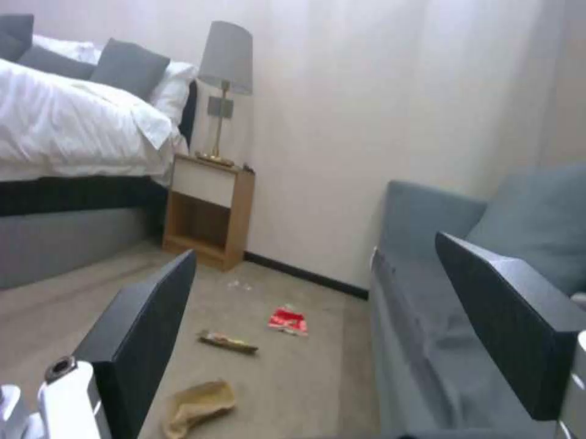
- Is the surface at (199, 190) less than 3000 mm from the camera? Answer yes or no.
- Yes.
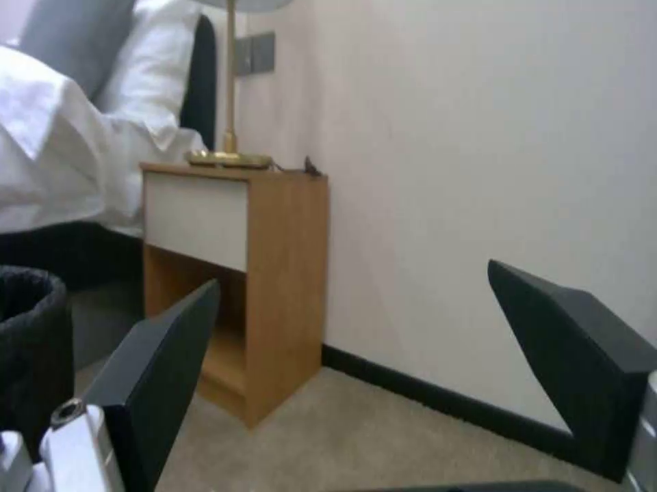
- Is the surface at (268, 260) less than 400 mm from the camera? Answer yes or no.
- No.
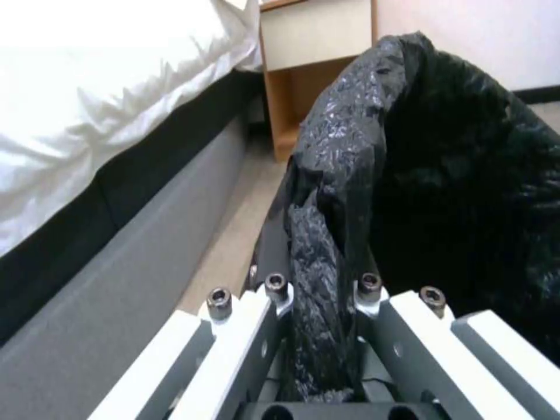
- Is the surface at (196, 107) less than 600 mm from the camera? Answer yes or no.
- No.
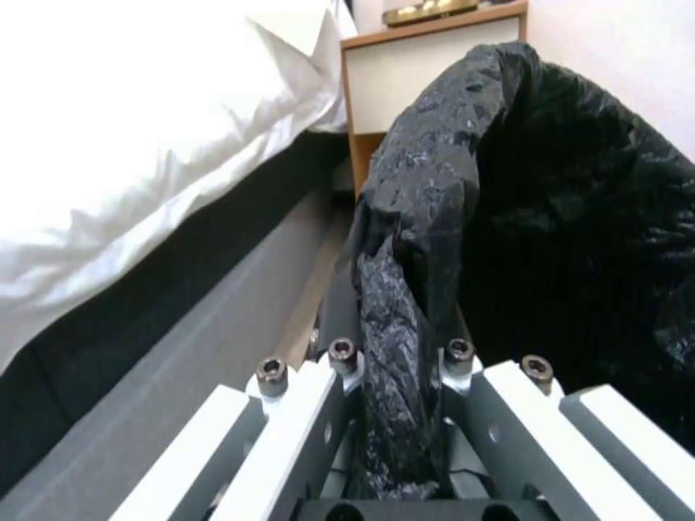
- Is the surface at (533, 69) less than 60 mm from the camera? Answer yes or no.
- No.
